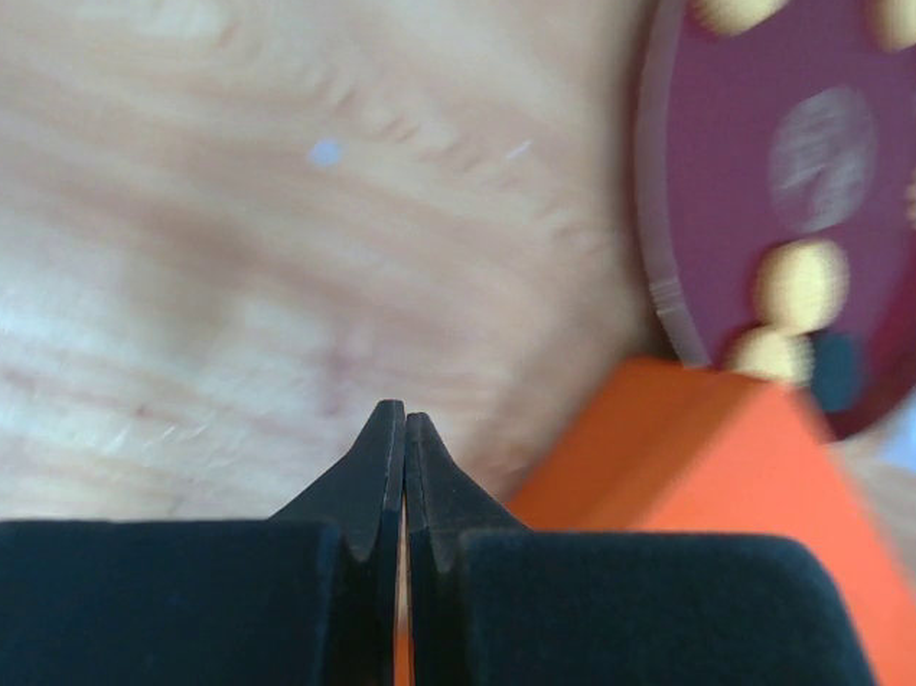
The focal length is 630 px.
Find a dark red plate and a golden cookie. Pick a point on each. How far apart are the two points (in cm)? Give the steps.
Dark red plate: pixel (796, 117), depth: about 31.8 cm
Golden cookie: pixel (805, 268), depth: about 32.0 cm
Gap across the image: about 7.8 cm
Depth gap = 32.0 - 31.8 = 0.2 cm
Total distance = sqrt(gap across the image^2 + depth gap^2) = sqrt(7.8^2 + 0.2^2) = 7.8 cm
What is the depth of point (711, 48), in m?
0.286
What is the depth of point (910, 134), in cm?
36.4
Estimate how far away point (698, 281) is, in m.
0.303
